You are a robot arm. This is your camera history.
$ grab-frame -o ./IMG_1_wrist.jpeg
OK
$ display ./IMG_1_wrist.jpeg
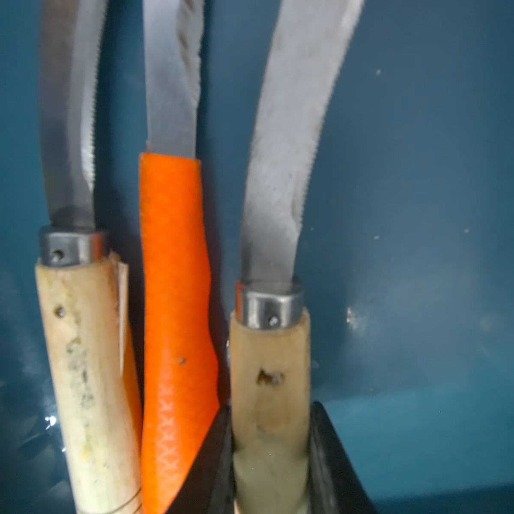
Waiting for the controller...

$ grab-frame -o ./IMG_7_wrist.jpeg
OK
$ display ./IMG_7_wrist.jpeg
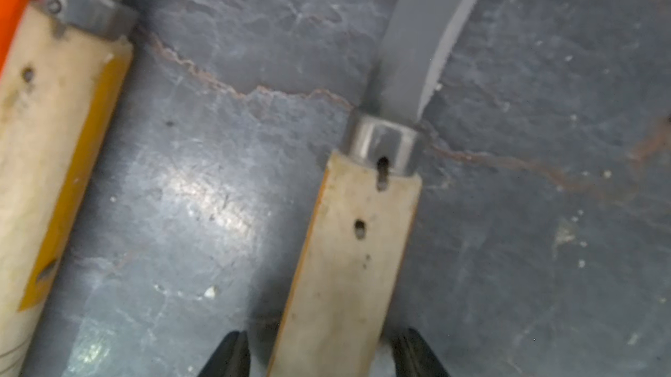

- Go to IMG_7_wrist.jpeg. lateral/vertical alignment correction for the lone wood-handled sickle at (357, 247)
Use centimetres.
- 0.6 centimetres to the right, 3.9 centimetres up.
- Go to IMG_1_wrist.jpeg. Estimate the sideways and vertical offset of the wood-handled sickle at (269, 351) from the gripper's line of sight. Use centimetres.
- 0.1 centimetres to the left, 4.1 centimetres up.
